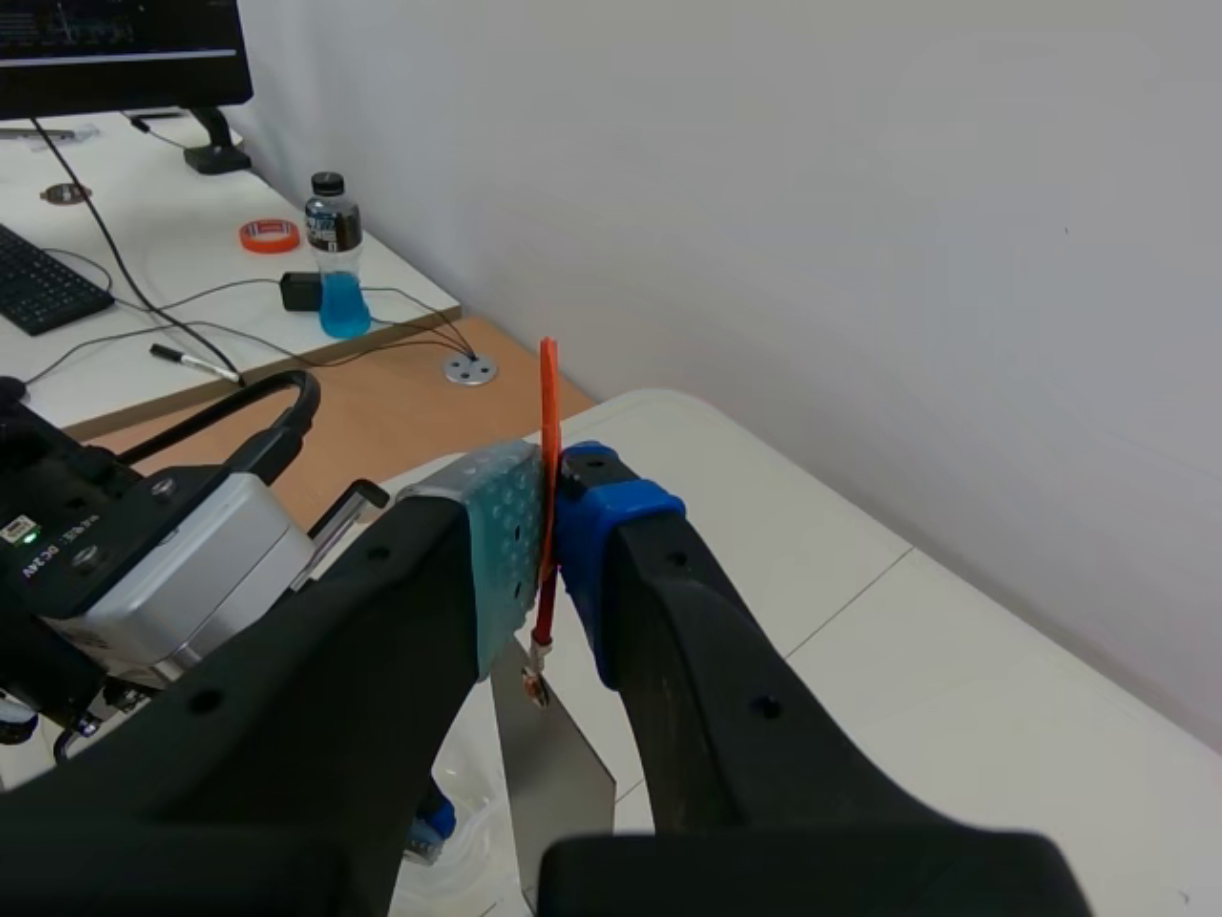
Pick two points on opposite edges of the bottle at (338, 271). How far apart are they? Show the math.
Real size ≈ 22.7 cm
Edge pixels: (327, 171), (346, 337)
Size in the image = √((346 − 327)² + (337 − 171)²) = 167 px
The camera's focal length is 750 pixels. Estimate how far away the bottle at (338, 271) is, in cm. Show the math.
Distance from the camera = focal length × real size ÷ size in the image = 750 × 22.7 ÷ 167 = 101.9 cm
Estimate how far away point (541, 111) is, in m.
0.88
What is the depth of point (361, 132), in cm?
119.9
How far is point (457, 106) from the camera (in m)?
0.99
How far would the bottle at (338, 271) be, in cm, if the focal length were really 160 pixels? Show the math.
Distance from the camera = focal length × real size ÷ size in the image = 160 × 22.7 ÷ 167 = 21.7 cm
